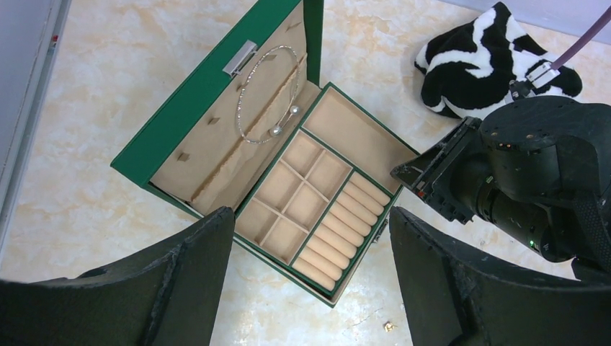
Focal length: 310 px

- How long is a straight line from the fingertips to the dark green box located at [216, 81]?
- The gap from the gripper tips to the dark green box located at [216, 81] is around 13.4 centimetres.
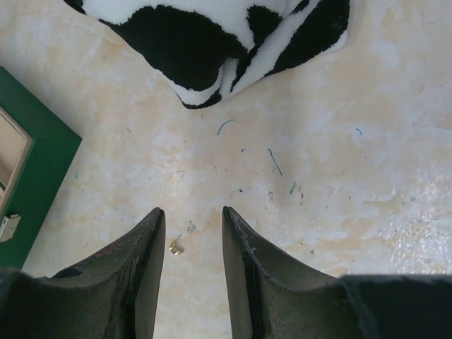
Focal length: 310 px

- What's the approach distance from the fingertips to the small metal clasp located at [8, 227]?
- Projected onto the approach axis, the distance from the fingertips to the small metal clasp located at [8, 227] comes to 8.6 centimetres.
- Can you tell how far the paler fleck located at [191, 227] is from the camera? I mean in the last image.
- The paler fleck located at [191, 227] is at a depth of 29.1 centimetres.
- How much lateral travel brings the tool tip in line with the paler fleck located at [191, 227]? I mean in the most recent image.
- Lining my fingers up with the paler fleck located at [191, 227] takes a sideways move of 0.6 centimetres left.
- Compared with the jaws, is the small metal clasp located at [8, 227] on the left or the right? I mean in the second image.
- The side of the gripper that the small metal clasp located at [8, 227] is on is the left.
